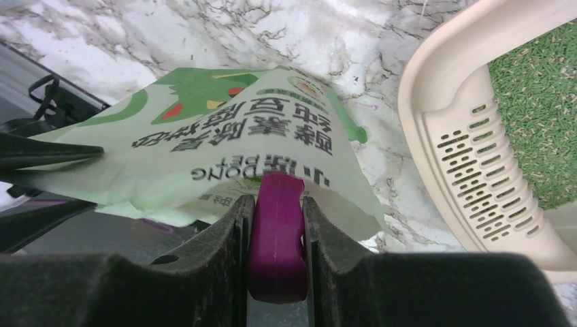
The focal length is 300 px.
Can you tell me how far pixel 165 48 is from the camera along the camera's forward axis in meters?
0.372

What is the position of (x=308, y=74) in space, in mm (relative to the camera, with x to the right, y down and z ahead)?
(21, -105, 343)

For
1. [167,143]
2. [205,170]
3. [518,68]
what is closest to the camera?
[205,170]

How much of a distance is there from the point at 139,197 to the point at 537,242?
33.8 cm

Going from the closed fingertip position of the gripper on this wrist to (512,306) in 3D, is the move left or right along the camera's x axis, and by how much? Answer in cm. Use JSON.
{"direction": "right", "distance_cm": 2.8}

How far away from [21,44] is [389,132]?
0.529m

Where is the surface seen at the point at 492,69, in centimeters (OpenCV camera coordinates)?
(19.5, -9.1, 28.0)

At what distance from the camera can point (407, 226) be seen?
400 millimetres

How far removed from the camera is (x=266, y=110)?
19.4cm

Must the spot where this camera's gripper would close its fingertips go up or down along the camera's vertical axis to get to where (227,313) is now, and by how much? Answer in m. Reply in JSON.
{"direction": "down", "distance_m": 0.021}

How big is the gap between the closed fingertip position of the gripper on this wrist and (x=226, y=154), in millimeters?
39

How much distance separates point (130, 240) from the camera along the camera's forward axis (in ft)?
1.831

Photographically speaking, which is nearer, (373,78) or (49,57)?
(373,78)

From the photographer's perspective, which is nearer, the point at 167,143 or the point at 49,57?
the point at 167,143

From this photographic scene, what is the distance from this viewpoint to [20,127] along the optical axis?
335mm

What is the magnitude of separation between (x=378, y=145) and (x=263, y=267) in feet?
0.946

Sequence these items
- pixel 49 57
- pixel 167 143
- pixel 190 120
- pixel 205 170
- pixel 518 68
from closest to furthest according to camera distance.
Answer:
pixel 205 170, pixel 167 143, pixel 190 120, pixel 518 68, pixel 49 57

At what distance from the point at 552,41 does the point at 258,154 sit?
28.6cm

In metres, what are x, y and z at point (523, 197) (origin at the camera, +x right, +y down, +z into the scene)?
(0.211, 0.029, 0.263)

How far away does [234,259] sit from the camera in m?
0.087

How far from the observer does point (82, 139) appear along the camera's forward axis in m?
0.214

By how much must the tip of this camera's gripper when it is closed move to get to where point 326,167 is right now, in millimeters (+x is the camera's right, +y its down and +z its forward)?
(26, -18, 18)

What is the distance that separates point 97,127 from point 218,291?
0.710 ft

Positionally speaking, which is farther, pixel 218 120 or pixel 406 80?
pixel 406 80

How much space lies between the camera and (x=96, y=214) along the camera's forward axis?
0.553 m

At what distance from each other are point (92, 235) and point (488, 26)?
69.8cm

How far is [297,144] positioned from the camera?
168 millimetres
